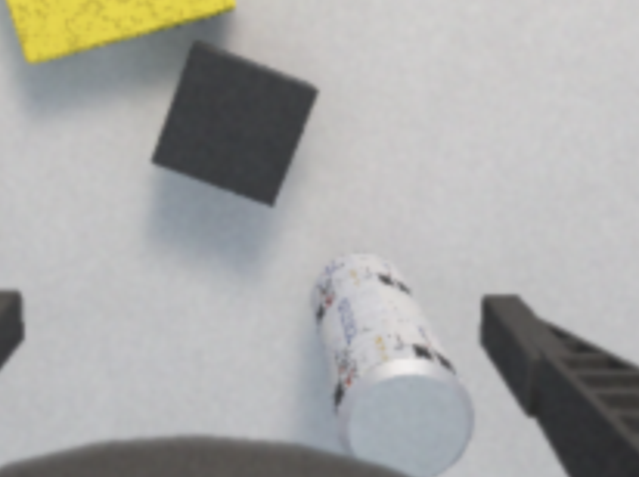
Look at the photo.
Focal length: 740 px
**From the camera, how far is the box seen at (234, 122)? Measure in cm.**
34.4 cm

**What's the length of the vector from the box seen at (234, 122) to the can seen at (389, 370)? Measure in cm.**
13.7 cm

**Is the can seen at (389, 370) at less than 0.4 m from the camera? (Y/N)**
Y

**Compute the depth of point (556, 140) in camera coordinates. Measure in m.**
0.401 m

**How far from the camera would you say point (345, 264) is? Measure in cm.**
39.2 cm

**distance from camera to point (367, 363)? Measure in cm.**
29.0 cm

